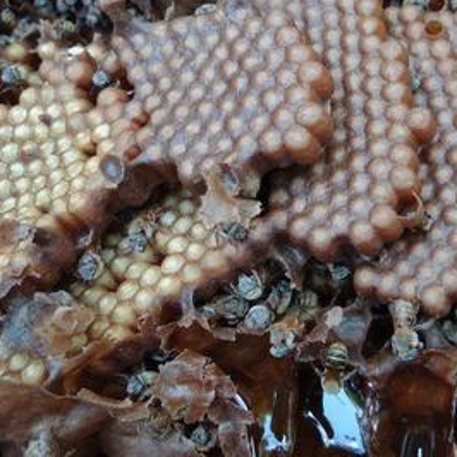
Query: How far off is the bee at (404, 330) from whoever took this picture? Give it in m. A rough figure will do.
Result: 0.26 meters
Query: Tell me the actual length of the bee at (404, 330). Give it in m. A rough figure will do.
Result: 0.01 meters
